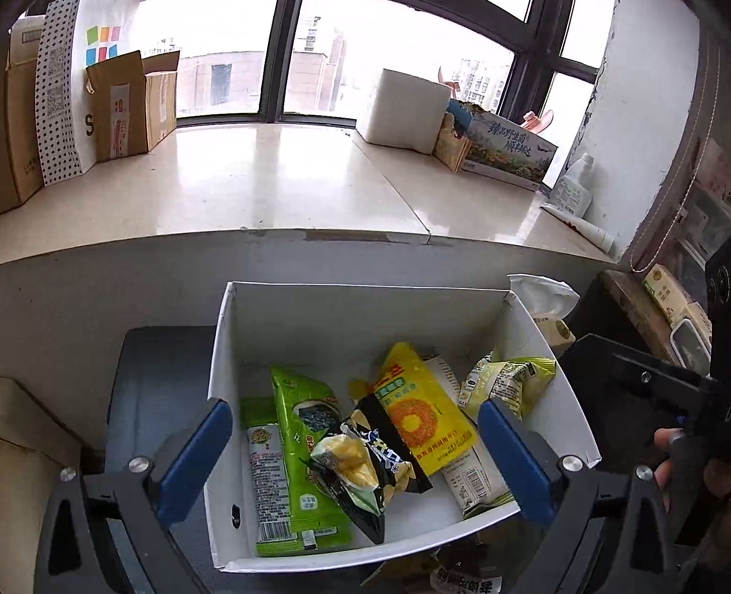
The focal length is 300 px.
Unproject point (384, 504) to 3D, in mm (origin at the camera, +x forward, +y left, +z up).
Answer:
(186, -16, -155)

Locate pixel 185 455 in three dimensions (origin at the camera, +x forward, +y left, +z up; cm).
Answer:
(6.5, 5.2, -4.5)

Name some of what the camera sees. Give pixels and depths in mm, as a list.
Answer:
- tissue pack [543, 308]: 336 mm
- pale yellow bag [509, 381]: 246 mm
- white box [363, 313]: 276 mm
- yellow pouch [421, 415]: 263 mm

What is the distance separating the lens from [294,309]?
256 mm

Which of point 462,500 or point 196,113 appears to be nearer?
point 462,500

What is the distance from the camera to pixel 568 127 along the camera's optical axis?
0.602 m

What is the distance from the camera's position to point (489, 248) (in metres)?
0.373

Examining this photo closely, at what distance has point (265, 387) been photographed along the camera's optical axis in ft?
0.918

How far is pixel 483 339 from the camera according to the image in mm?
339

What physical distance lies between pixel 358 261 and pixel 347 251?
0.062 feet

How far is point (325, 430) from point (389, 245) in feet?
0.666

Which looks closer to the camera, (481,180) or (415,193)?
(415,193)

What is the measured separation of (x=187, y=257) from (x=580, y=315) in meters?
0.787

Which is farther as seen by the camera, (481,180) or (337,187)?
(481,180)

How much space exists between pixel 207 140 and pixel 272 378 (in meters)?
0.501

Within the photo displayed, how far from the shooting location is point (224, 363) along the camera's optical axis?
19.7 centimetres

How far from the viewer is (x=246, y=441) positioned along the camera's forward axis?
232 millimetres

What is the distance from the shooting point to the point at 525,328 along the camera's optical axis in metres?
0.283
